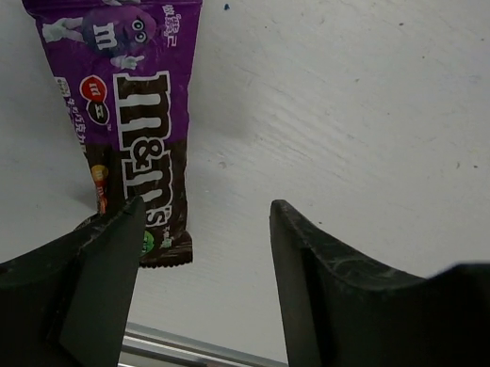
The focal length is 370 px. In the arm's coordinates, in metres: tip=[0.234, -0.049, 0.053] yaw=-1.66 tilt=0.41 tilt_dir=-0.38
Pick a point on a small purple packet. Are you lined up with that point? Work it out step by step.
Small purple packet: at (118, 35)
Where the gripper would land: (199, 160)
Gap right in the picture ≈ -0.029 m
Gap up in the picture ≈ 0.064 m
Picture right, in the arm's axes = (cos(yaw), sin(yaw)) = (cos(-1.66), sin(-1.66)) = (-0.089, -0.996)
Picture up, in the arm's axes = (-sin(yaw), cos(yaw)) = (0.996, -0.089)
Move = gap right × picture right + gap up × picture up = -0.029 × (-0.089, -0.996) + 0.064 × (0.996, -0.089) = (0.066, 0.023) m
New position = tip + move = (0.234, -0.049) + (0.066, 0.023) = (0.300, -0.026) m
Length of the move = √(0.066² + 0.023²) = 0.070 m
Lined up (within 0.02 m)? 0.070 ≥ 0.02, so no
